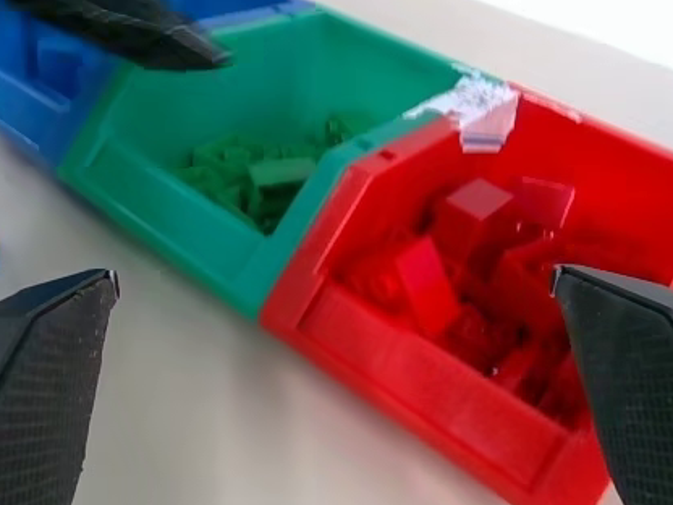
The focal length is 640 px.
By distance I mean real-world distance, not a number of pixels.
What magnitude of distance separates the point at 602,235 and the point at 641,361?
23.8 centimetres

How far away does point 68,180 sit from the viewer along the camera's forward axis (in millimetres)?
273

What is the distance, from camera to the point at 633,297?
8.4 centimetres

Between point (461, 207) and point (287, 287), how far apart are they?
0.275 ft

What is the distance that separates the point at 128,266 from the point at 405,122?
136 millimetres

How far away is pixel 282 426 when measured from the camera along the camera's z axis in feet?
0.740

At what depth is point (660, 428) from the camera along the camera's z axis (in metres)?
0.076

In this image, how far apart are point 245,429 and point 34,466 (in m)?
0.158

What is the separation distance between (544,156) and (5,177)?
27.2 cm

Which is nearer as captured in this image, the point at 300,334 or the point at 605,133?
the point at 300,334

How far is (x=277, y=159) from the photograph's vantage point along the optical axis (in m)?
0.323

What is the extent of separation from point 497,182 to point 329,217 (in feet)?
0.398

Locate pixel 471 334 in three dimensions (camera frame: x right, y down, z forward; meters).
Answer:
(0.052, 0.031, 0.249)

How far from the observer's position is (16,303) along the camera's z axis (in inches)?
3.10

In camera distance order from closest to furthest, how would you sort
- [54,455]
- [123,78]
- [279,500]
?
[54,455], [279,500], [123,78]

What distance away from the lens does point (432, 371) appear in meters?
0.218

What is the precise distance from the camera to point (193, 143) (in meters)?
0.315

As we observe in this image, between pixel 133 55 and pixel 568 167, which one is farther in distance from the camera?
pixel 568 167

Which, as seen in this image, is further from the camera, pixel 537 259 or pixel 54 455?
pixel 537 259

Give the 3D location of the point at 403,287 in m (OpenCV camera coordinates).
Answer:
(0.023, 0.012, 0.224)

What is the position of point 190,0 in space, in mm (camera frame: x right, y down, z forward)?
(-93, -161, 400)

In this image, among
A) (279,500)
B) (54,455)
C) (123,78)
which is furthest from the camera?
(123,78)

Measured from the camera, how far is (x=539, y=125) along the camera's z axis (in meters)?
0.313
